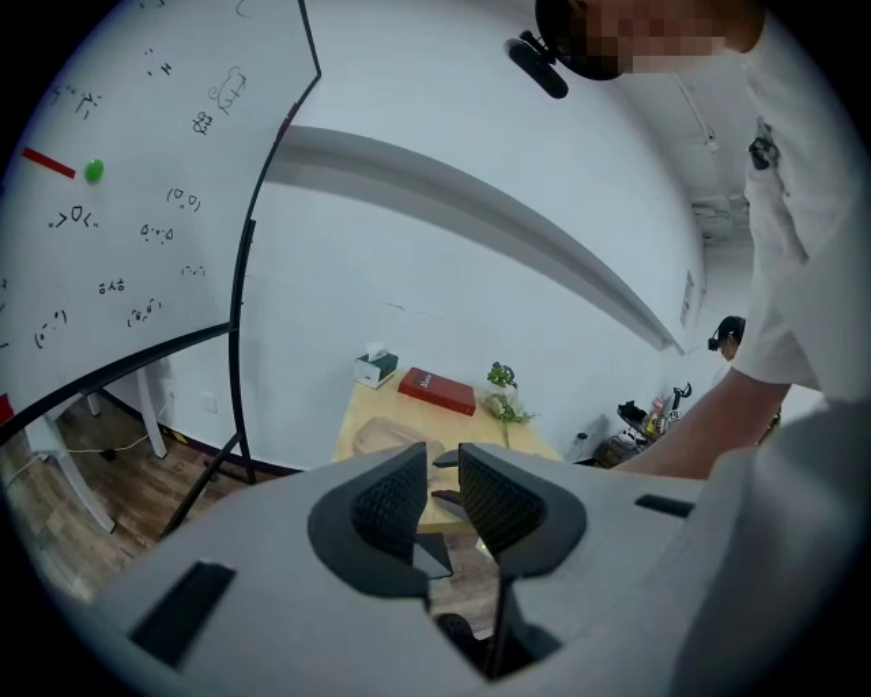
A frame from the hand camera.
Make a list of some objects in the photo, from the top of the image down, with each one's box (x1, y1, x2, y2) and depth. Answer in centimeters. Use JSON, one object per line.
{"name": "tissue box", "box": [354, 353, 397, 389], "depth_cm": 58.4}
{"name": "green plant", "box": [487, 362, 517, 389], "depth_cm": 77.1}
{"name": "red box", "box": [397, 368, 476, 417], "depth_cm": 65.4}

